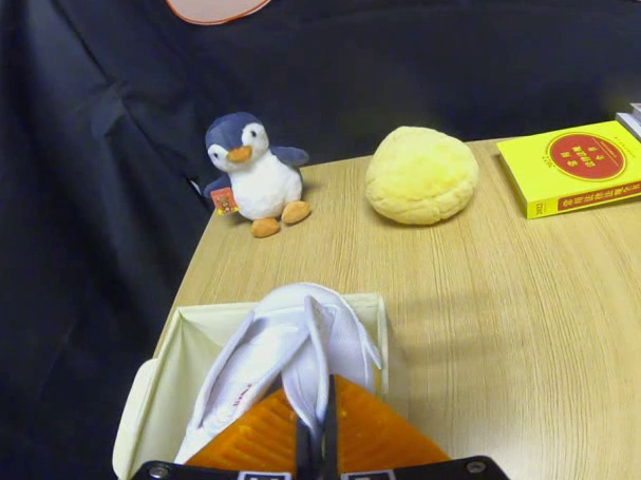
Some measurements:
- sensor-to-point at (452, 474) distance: 6.5cm.
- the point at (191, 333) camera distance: 28.8cm.
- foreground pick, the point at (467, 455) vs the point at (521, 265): The point at (467, 455).
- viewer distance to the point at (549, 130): 55.4cm.
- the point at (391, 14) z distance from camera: 47.3cm.
